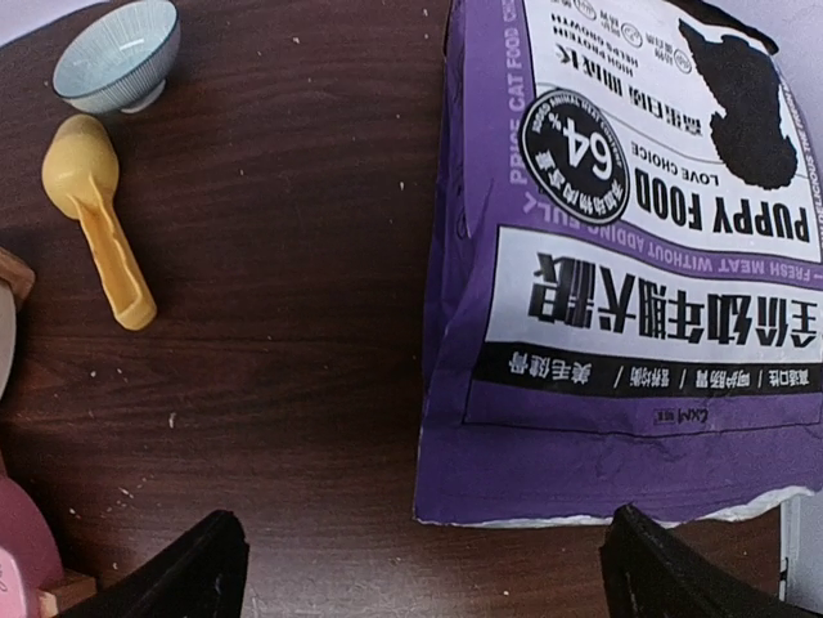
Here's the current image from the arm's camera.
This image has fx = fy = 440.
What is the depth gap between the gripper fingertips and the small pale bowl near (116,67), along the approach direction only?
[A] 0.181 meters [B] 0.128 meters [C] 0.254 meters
[C] 0.254 meters
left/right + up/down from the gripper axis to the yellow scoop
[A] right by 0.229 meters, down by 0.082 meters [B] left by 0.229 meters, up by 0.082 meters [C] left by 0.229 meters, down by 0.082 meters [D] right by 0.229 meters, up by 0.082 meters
[B] left by 0.229 meters, up by 0.082 meters
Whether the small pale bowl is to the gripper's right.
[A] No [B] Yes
[A] No
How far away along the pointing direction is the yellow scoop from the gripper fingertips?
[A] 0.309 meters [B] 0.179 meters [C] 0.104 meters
[B] 0.179 meters
